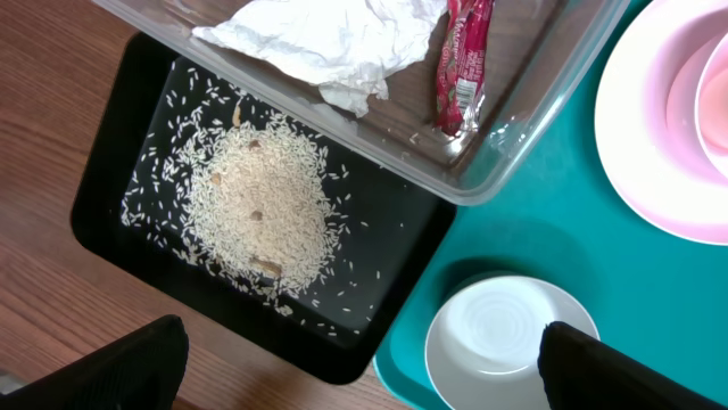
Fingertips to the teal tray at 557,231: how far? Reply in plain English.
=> The teal tray at 557,231 is located 24.8 cm from the end effector's fingertips.
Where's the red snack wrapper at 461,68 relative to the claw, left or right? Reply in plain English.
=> Aligning the TCP with the red snack wrapper at 461,68 requires a shift to the right.
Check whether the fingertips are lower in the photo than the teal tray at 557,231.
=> Yes.
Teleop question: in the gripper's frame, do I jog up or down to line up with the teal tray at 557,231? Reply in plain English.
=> For pointing at the teal tray at 557,231, the required vertical shift in the end effector's frame is down.
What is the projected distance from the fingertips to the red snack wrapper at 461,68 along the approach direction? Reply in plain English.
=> The gripper's remaining advance to be level with the red snack wrapper at 461,68 is 18.4 cm.
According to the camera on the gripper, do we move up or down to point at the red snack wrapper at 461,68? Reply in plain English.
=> From the wrist cam's viewpoint, getting the tool on the red snack wrapper at 461,68 means going up.
